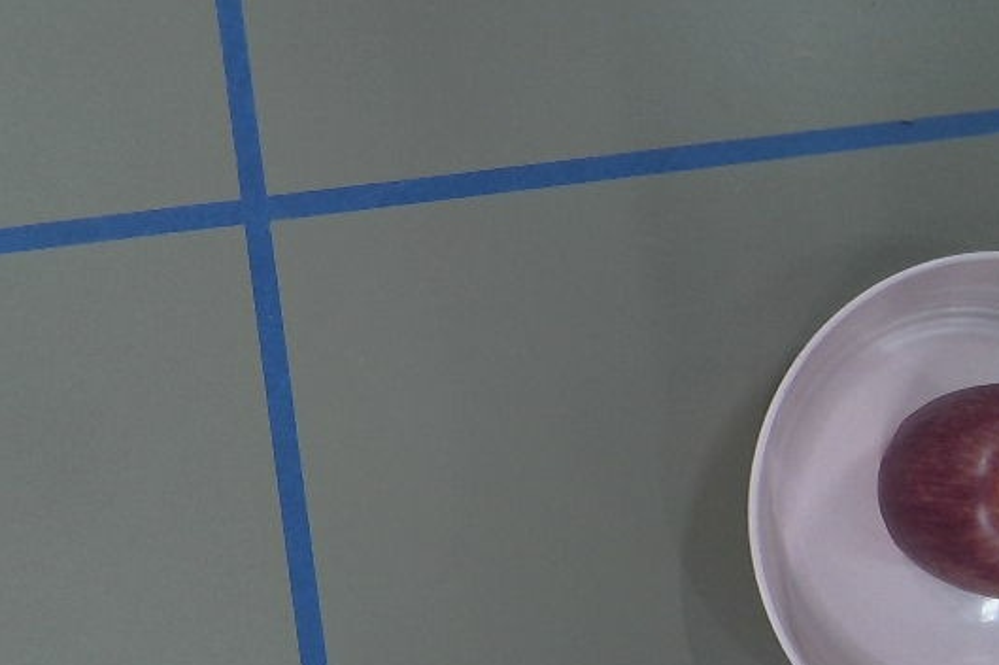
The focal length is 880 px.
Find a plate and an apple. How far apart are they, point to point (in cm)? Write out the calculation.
Plate: at (828, 579), depth: about 34.2 cm
Apple: at (977, 492), depth: about 29.3 cm
Gap in the image plane: about 4.8 cm
Depth gap = 34.2 - 29.3 = 4.9 cm
Straight-line distance = sqrt(gap in the image plane^2 + depth gap^2) = sqrt(4.8^2 + 4.9^2) = 6.9 cm
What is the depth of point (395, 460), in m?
0.345
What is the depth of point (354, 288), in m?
0.347
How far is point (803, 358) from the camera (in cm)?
32.3
